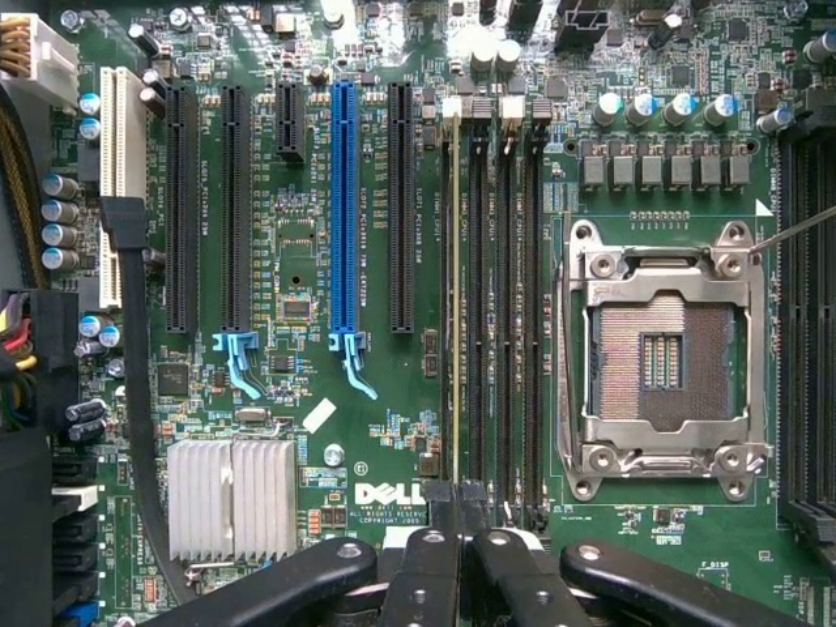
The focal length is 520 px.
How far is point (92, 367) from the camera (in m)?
0.197
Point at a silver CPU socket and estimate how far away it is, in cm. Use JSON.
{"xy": [669, 405], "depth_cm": 18.8}
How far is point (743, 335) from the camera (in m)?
0.189
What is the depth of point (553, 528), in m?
0.192
